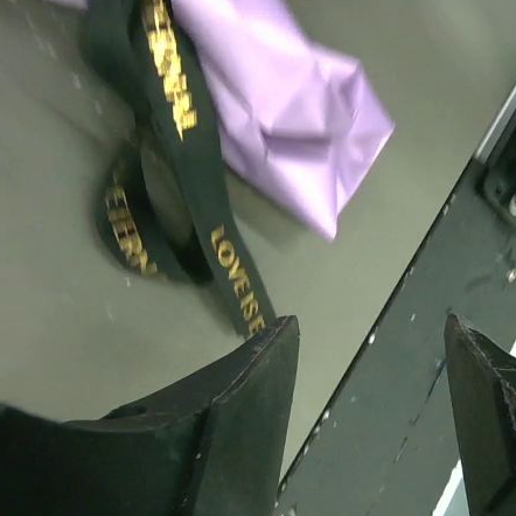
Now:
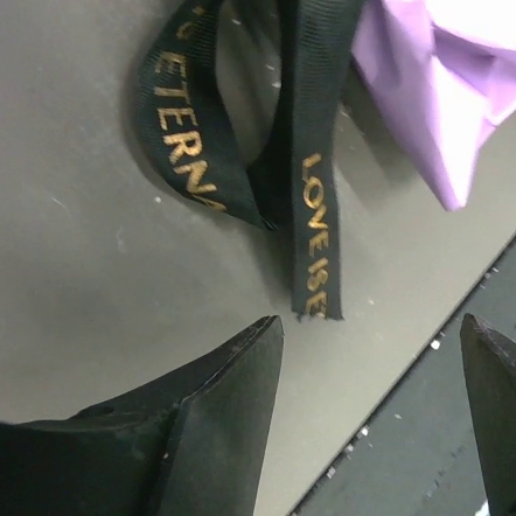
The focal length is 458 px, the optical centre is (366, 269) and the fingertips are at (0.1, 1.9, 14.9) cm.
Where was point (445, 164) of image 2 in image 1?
[311, 215]
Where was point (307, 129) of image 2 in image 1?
[206, 214]
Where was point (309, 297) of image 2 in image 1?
[249, 323]
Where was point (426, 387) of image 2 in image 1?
[373, 371]
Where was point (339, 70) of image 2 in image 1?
[216, 176]
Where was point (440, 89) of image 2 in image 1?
[283, 171]
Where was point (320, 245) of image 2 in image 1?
[243, 287]
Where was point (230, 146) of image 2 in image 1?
[161, 240]
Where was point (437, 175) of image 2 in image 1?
[311, 225]
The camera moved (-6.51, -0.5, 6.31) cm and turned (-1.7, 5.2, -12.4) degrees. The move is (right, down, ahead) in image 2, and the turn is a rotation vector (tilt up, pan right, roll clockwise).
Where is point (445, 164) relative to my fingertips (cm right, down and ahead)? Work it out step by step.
In image 1: (311, 215)
Lens distortion: small
With the camera's turn undone = (311, 215) rotated by (1.7, -5.2, 12.4) degrees = (283, 185)
Disparity in x = 283 - 445 = -162 px
Pixels from centre = 283 - 366 = -83 px
Depth = (focal length * move right - pixels from centre * move ahead) / disparity = (458 * (-6.51) - (-83) * 6.31) / (-162) = (-2981.58 - (-523.73)) / (-162) = -2457.85 / (-162) = 15.2 cm
Right of the camera = (x - centre x) * depth / focal length = (445 - 366) * 15.2 / 458 = 2.6 cm
Down from the camera = (y - centre y) * depth / focal length = (164 - 269) * 15.2 / 458 = -3.5 cm
Offset = (right, down, depth) - fingertips = (2.6, -3.5, 15.2) - (0.1, 1.9, 14.9) = (2.5, -5.4, 0.3) cm
Would closing now pinch that exact spot? no
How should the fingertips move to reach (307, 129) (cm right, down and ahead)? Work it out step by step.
In image 1: (206, 214)
Lens distortion: small
With the camera's turn undone = (206, 214) rotated by (1.7, -5.2, 12.4) degrees = (175, 159)
Disparity in x = 175 - 307 = -132 px
Pixels from centre = 175 - 366 = -191 px
Depth = (focal length * move right - pixels from centre * move ahead) / disparity = (458 * (-6.51) - (-191) * 6.31) / (-132) = (-2981.58 - (-1205.21)) / (-132) = -1776.37 / (-132) = 13.5 cm
Right of the camera = (x - centre x) * depth / focal length = (307 - 366) * 13.5 / 458 = -1.7 cm
Down from the camera = (y - centre y) * depth / focal length = (129 - 269) * 13.5 / 458 = -4.1 cm
Offset = (right, down, depth) - fingertips = (-1.7, -4.1, 13.5) - (0.1, 1.9, 14.9) = (-1.8, -6.0, -1.4) cm
Would closing now pinch that exact spot? no
